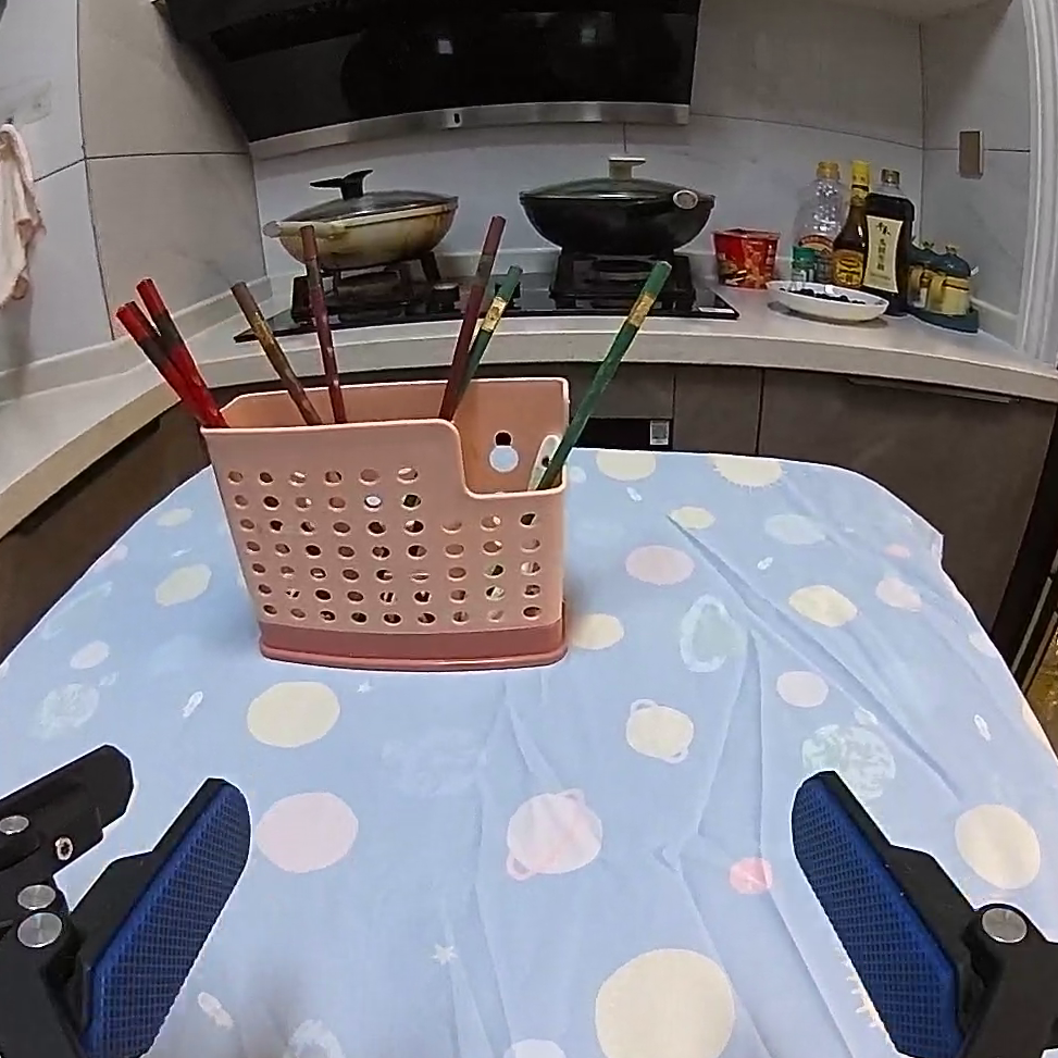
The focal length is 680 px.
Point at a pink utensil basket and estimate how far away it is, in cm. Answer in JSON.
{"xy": [394, 537], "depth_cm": 33.4}
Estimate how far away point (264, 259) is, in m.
1.300
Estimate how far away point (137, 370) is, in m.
0.873
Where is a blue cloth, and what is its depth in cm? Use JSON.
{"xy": [520, 998], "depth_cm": 22.0}
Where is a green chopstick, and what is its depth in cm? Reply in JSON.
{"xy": [599, 380], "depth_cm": 33.4}
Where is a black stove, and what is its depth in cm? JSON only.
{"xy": [406, 291], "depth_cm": 105.0}
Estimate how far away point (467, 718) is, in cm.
34.5
